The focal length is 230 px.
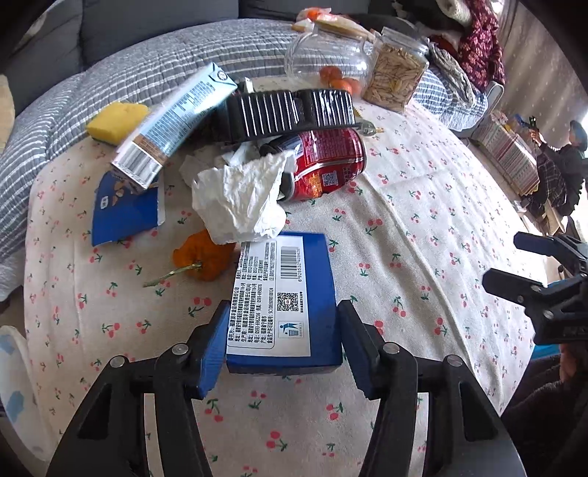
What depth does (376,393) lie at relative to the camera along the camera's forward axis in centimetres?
6.0

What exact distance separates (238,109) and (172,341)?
0.515ft

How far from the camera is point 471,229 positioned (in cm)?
20.8

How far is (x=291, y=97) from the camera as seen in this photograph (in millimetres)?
129

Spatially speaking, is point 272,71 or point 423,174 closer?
point 423,174

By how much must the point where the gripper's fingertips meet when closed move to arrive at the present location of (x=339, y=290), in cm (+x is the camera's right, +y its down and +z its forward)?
(3.8, -0.4, 3.0)

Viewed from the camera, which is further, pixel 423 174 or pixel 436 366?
pixel 423 174

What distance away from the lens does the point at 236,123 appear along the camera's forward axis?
0.397ft

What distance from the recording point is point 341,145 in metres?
0.17

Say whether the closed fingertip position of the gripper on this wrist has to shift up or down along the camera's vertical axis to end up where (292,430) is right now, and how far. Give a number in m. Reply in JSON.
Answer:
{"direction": "down", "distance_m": 0.084}

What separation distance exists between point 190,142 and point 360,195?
186 millimetres

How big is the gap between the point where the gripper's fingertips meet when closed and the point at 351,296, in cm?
5.5

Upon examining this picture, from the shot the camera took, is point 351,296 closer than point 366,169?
Yes

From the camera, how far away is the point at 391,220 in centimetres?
18.9

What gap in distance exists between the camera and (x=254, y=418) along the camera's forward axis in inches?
4.47

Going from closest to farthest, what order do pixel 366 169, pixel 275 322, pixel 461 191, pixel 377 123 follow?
pixel 275 322 < pixel 366 169 < pixel 461 191 < pixel 377 123

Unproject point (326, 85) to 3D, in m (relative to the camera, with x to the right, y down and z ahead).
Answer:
(0.057, -0.240, 0.267)

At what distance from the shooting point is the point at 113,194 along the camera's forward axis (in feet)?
0.50

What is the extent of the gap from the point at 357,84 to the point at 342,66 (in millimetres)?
39

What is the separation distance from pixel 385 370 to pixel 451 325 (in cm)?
13.9

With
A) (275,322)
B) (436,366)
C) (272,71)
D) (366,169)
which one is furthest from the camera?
(272,71)

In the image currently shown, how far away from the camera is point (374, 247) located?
18.2 cm

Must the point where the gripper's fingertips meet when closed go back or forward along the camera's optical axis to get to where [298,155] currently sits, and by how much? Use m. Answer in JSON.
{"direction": "forward", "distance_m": 0.028}

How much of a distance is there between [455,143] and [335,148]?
1.151ft

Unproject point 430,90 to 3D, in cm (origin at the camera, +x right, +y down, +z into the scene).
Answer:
(48.3, -53.2, 50.4)

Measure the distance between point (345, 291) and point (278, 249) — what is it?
0.213ft

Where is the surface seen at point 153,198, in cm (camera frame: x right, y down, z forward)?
(-10.8, -4.0, 15.5)
